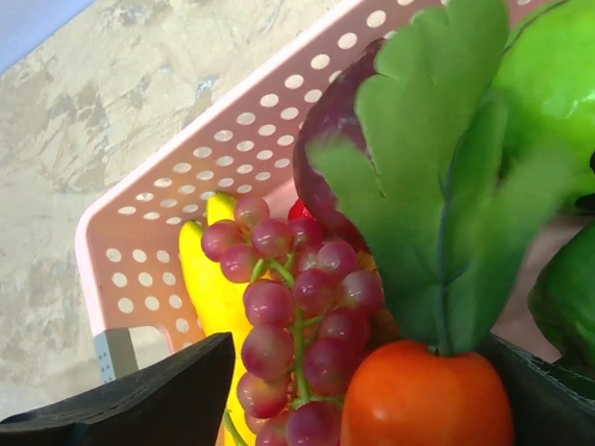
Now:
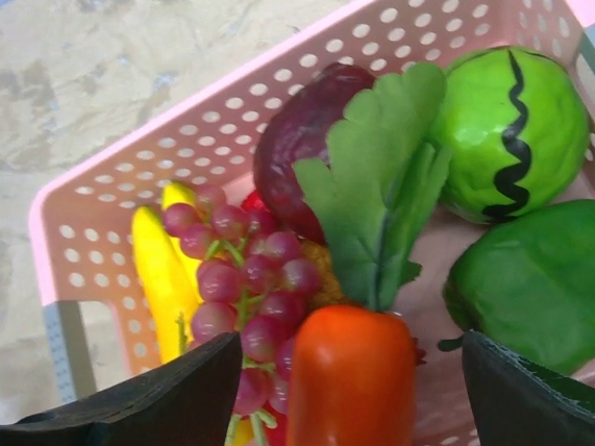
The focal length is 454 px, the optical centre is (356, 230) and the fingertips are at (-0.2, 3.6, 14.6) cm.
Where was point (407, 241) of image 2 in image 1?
[483, 246]
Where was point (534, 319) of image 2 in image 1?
out of view
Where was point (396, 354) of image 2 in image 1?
[480, 410]
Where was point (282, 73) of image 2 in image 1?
[319, 59]
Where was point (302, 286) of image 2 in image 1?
[365, 302]
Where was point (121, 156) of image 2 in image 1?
[158, 171]
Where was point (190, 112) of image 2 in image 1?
[222, 115]
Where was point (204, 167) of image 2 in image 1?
[248, 174]
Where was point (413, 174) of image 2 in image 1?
[476, 145]
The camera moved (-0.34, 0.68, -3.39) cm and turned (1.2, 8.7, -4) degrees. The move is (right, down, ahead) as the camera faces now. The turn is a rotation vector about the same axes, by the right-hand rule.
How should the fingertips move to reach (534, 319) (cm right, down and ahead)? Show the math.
In image 1: out of view, so can't triangulate
Depth by eye ≈ 17.3 cm
Right of the camera = (x − centre x) × depth / focal length = (534 − 356) × 17.3 / 454 = 6.8 cm
Down from the camera = (y − centre y) × depth / focal length = (319 − 230) × 17.3 / 454 = 3.4 cm
From the fingertips = (right, down, depth) − fingertips = (6.8, 3.4, 17.3) − (-0.2, 3.6, 14.6) = (7.0, -0.2, 2.7) cm
Between the fingers? no
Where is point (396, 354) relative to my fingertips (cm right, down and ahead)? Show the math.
In image 1: (480, 410)
Lens distortion: small
Without the rotation = (480, 410) rotated by (-1.2, -8.7, 4) degrees = (396, 422)
Shift in y = 422 − 354 = 68 px
Pixels from centre = 422 − 230 = 192 px
Depth = (focal length × move down − pixels from centre × move ahead) / shift = (454 × 0.68 − 192 × (-3.39)) / 68 = (308.72 − (-650.88)) / 68 = 959.6 / 68 = 14.1 cm
Right of the camera = (x − centre x) × depth / focal length = (396 − 356) × 14.1 / 454 = 1.2 cm
Down from the camera = (y − centre y) × depth / focal length = (354 − 230) × 14.1 / 454 = 3.9 cm
From the fingertips = (right, down, depth) − fingertips = (1.2, 3.9, 14.1) − (-0.2, 3.6, 14.6) = (1.4, 0.3, -0.5) cm
Between the fingers? yes
